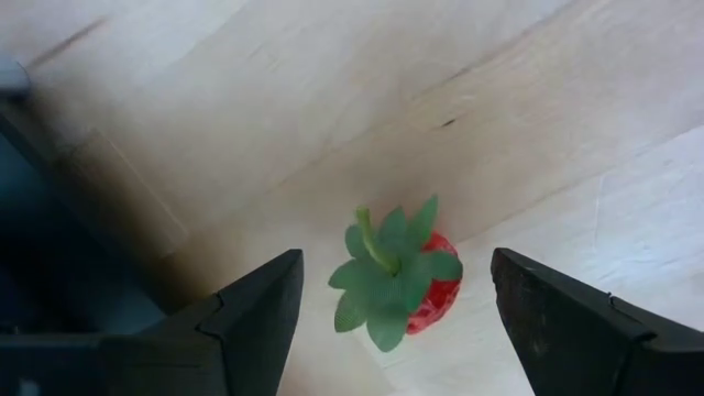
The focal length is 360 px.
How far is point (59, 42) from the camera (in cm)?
10.3
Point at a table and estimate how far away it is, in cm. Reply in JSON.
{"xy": [330, 100], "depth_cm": 10.3}
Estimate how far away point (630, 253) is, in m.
0.113
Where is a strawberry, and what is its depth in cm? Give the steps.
Pixel: (402, 286)
Opposite edges: (386, 215), (404, 336)
Size in pixels = sqrt((404 - 386)^2 + (336 - 215)^2) = 122 px
Actual size ≈ 3.7 cm
Distance from the camera = focal length * actual size / size in pixels = 360 * 3.7 / 122 = 10.9 cm
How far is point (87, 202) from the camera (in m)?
0.123
